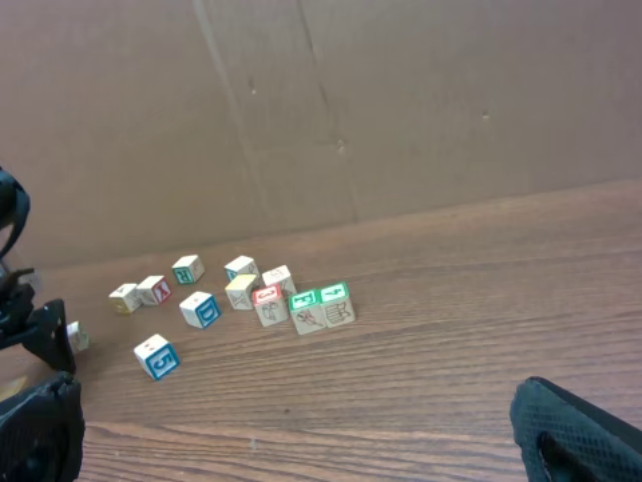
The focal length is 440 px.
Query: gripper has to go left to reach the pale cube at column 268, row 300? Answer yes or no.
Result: Yes.
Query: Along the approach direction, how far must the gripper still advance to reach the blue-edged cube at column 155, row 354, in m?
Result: 0.28 m.
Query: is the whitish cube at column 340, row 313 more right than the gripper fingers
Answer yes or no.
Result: Yes.
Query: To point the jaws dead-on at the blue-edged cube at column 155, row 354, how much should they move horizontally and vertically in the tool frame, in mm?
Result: Left 157 mm, down 218 mm.
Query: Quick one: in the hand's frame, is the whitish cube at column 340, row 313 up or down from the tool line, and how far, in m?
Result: Down 0.18 m.
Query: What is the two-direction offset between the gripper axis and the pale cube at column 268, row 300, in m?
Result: Left 0.04 m, down 0.18 m.
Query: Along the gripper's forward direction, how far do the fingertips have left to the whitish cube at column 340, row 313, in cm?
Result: 29 cm.
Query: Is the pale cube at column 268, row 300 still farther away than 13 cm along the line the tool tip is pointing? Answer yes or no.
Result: Yes.
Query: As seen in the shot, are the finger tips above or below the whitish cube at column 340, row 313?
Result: Below.
